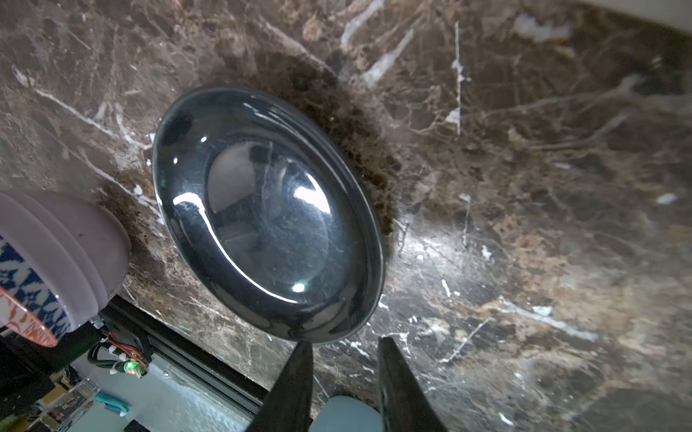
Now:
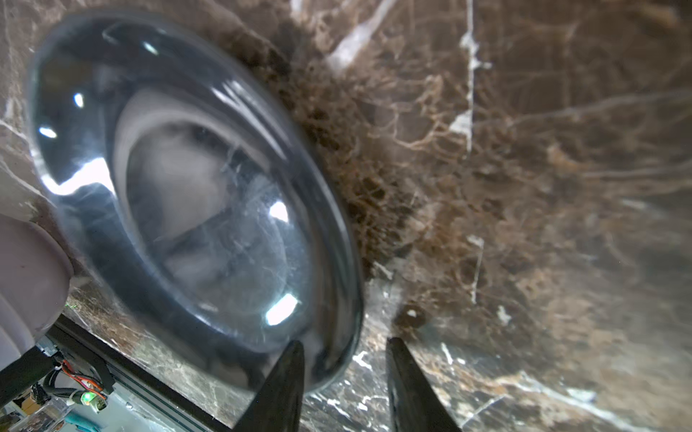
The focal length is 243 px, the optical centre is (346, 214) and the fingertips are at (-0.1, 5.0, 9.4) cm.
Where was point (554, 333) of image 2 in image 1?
[521, 263]
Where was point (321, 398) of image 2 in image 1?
[346, 342]
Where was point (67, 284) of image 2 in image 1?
[128, 259]
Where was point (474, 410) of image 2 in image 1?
[467, 335]
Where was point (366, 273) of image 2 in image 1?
[386, 228]
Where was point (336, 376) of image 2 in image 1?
[360, 325]
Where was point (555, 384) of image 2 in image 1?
[524, 304]
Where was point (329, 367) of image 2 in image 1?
[358, 318]
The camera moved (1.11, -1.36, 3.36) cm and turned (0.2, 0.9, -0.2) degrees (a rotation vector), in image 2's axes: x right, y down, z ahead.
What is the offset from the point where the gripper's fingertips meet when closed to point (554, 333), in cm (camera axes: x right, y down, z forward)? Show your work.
Match in image 1: (521, 263)
Lens distortion: small
With the camera's turn undone = (521, 263) rotated by (-0.2, -0.9, 0.2) degrees = (515, 264)
Shift in y = 264 - 333 = -69 px
Pixels from centre = 264 - 214 = 50 px
Depth = (focal length × move down - pixels from centre × move ahead) / shift = (243 × (-1.36) - 50 × 3.36) / (-69) = (-330.48 - 168) / (-69) = -498.48 / (-69) = 7.2 cm
Right of the camera ≈ 6.2 cm
Down from the camera ≈ 3.3 cm
Offset = (right, down, depth) - fingertips = (6.2, 3.3, 7.2) - (-0.1, 5.0, 9.4) = (6.3, -1.7, -2.2) cm
Would closing now pinch that exact spot? no
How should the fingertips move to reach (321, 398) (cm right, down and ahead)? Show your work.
Match in image 1: (346, 342)
Lens distortion: small
With the camera's turn undone = (346, 342) rotated by (-0.2, -0.9, 0.2) degrees = (342, 343)
Shift in y = 343 - 398 = -55 px
Pixels from centre = 343 - 214 = 129 px
Depth = (focal length × move down - pixels from centre × move ahead) / shift = (243 × (-1.36) - 129 × 3.36) / (-55) = (-330.48 - 433.44) / (-55) = -763.92 / (-55) = 13.9 cm
Right of the camera ≈ -1.5 cm
Down from the camera ≈ 9.9 cm
Offset = (right, down, depth) - fingertips = (-1.5, 9.9, 13.9) - (-0.1, 5.0, 9.4) = (-1.4, 4.9, 4.5) cm
Would closing now pinch that exact spot? no
